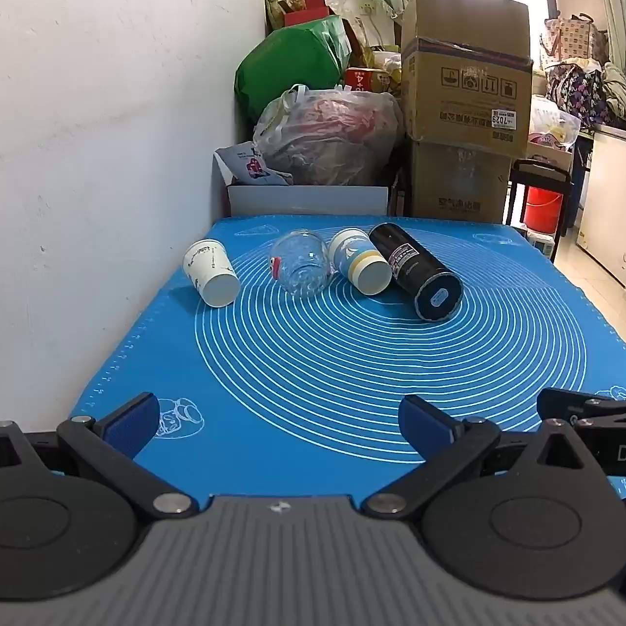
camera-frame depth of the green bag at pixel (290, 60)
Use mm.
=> around 746 mm
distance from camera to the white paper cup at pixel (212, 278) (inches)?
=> around 17.2 in
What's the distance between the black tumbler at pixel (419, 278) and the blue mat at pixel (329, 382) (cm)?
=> around 16.4 cm
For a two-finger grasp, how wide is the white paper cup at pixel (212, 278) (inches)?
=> around 2.2 in
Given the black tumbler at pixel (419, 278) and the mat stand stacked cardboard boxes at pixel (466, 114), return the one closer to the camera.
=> the black tumbler
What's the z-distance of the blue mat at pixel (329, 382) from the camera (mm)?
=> around 341 mm
